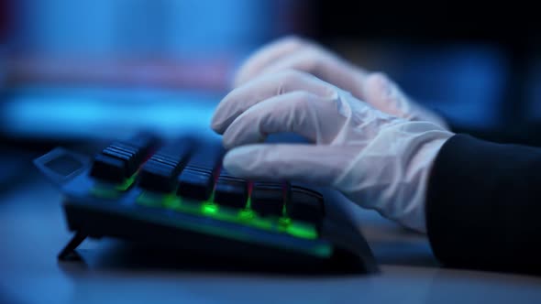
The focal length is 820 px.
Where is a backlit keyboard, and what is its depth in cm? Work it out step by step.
Position in the image: (200, 205)
Endpoints: (35, 161), (365, 241)
Apparent size = √((365 − 35)² + (241 − 161)²) = 340 px
Physical size ≈ 17.5 cm
Depth = focal length × physical size ÷ apparent size = 820 × 17.5 ÷ 340 = 42.2 cm
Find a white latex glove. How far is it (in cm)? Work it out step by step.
Position in the image: (336, 146)
Endpoints: (217, 107), (426, 175)
Apparent size = √((426 − 217)² + (175 − 107)²) = 220 px
Physical size ≈ 12.2 cm
Depth = focal length × physical size ÷ apparent size = 820 × 12.2 ÷ 220 = 45.5 cm
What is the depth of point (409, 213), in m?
0.44
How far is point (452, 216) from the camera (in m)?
0.42
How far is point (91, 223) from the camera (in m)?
0.41
